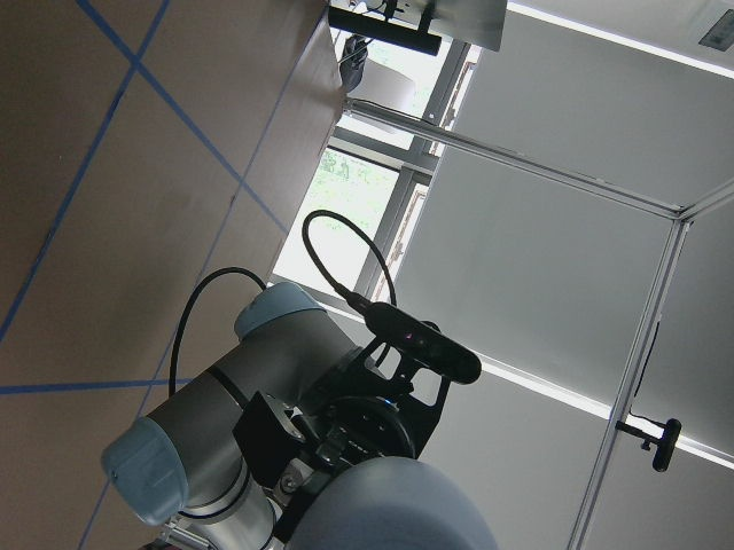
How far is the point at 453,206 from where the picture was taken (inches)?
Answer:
91.8 in.
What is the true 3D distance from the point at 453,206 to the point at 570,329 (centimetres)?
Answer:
71.0 cm.
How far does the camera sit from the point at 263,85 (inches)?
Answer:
36.9 in.
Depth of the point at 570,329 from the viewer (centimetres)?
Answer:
219.6 cm.
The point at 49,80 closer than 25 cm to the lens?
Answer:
No.
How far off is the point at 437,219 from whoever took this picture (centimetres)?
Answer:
233.3 cm.
